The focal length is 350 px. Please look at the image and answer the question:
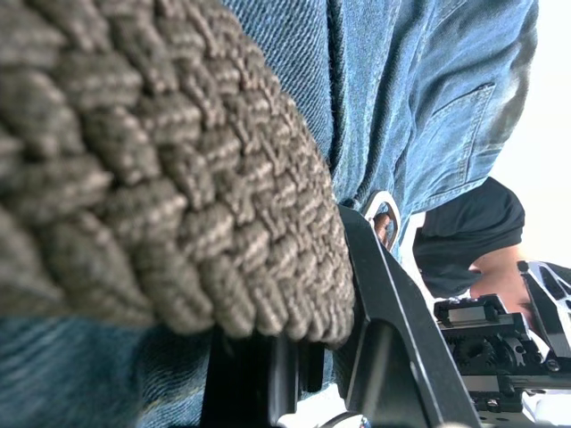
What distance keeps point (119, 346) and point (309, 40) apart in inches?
2.91

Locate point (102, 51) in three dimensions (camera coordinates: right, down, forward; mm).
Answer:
(-24, -21, 45)

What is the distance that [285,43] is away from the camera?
7.5cm

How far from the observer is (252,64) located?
2.37 inches

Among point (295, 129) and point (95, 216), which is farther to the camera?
point (295, 129)

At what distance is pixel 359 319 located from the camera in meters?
0.061

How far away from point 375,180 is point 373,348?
9.8 centimetres

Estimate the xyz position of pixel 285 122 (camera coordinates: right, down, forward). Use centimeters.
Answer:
(0.0, -1.6, 6.3)

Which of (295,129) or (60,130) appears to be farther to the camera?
(295,129)

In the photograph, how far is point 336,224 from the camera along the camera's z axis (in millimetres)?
66

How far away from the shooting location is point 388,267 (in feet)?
0.225

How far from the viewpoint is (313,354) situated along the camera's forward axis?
0.212 feet

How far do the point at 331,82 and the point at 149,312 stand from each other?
0.233ft

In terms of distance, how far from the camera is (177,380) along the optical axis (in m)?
0.078

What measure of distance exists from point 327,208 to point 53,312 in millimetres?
45

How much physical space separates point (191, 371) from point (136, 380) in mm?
12

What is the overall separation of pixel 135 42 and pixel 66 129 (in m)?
0.015

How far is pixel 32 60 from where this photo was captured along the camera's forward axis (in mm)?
41

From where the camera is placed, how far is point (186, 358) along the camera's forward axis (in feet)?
0.246

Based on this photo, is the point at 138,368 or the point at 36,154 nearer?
the point at 36,154

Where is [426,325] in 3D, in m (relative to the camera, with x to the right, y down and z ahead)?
(0.025, 0.020, 0.061)
